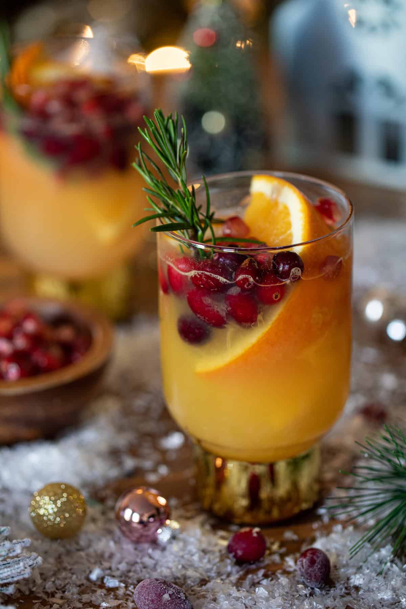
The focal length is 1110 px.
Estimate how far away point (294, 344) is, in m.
0.43
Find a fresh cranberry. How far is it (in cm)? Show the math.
Position in the image: (207, 307)
Opposite edges: (190, 291), (224, 325)
Size in pixels = √((224 − 190)² + (325 − 291)²) = 48 px
Actual size ≈ 1.9 cm
Depth = focal length × actual size / size in pixels = 1110 × 1.9 / 48 = 43.9 cm
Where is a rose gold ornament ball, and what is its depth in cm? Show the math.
Position in the image: (142, 514)
Opposite edges: (138, 542), (145, 487)
Size in pixels = √((145 − 138)² + (542 − 487)²) = 55 px
Actual size ≈ 2.4 cm
Depth = focal length × actual size / size in pixels = 1110 × 2.4 / 55 = 48.4 cm
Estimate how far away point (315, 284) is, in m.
0.43
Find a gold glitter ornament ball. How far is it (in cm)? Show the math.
Position in the image: (58, 510)
Opposite edges: (44, 486), (72, 536)
Size in pixels = √((72 − 44)² + (536 − 486)²) = 57 px
Actual size ≈ 2.4 cm
Depth = focal length × actual size / size in pixels = 1110 × 2.4 / 57 = 46.7 cm
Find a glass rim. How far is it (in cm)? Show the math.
Position in the image: (268, 248)
Opposite edges: (162, 231), (351, 200)
Size in pixels = √((351 − 162)² + (231 − 200)²) = 192 px
Actual size ≈ 7.5 cm
Depth = focal length × actual size / size in pixels = 1110 × 7.5 / 192 = 43.4 cm
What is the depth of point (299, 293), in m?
0.42
